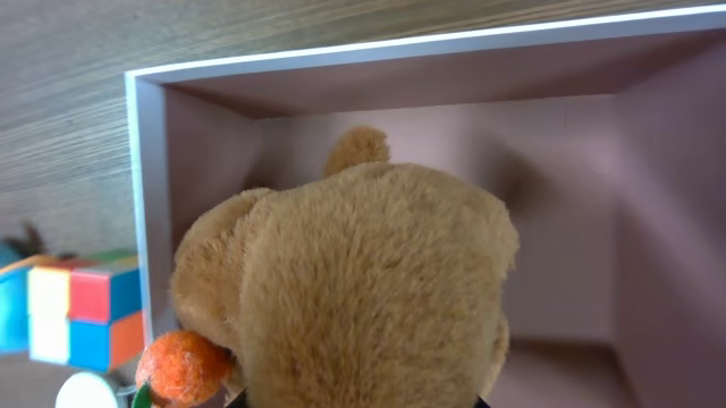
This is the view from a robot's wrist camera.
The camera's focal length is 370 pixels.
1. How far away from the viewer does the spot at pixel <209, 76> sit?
12.4 cm.
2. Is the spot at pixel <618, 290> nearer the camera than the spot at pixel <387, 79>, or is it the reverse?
The spot at pixel <387, 79>.
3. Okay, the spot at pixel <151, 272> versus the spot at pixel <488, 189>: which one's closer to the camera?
The spot at pixel <151, 272>.
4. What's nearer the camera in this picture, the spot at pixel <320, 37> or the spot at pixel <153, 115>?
The spot at pixel <153, 115>.
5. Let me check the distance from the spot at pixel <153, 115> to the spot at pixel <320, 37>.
10.9 cm.
